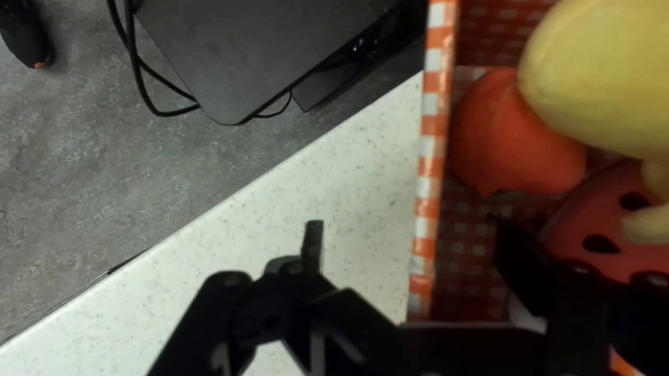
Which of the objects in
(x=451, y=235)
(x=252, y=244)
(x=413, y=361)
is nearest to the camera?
(x=413, y=361)

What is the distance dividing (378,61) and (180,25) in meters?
0.78

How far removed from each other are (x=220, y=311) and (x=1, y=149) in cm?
142.4

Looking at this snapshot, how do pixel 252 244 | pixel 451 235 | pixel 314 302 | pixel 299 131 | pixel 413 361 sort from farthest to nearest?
pixel 299 131 > pixel 252 244 > pixel 451 235 > pixel 314 302 > pixel 413 361

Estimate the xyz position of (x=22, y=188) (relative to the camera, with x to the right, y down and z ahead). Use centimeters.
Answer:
(-94.0, 0.0, 115.0)

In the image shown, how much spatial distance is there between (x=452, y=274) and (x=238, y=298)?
0.407ft

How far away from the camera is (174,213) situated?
112.9 centimetres

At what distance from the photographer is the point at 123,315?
0.731 feet

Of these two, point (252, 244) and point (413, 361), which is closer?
point (413, 361)

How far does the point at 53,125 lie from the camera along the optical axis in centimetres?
112.2

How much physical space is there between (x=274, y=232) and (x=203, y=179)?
0.97m

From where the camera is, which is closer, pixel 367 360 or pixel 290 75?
pixel 367 360

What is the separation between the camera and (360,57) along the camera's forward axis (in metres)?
0.97

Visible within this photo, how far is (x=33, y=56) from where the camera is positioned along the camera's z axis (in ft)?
3.46

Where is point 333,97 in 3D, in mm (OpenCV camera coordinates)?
(-8, -245, 1026)

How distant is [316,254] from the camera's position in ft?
0.43

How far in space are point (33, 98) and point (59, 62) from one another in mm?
134

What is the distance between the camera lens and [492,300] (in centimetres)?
19.3

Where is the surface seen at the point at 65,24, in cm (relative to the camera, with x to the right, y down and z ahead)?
(-75.9, -46.1, 107.4)

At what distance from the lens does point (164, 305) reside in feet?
0.72

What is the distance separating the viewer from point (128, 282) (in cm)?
22.0

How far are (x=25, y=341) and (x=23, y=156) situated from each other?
3.896 ft

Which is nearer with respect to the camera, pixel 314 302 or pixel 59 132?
pixel 314 302
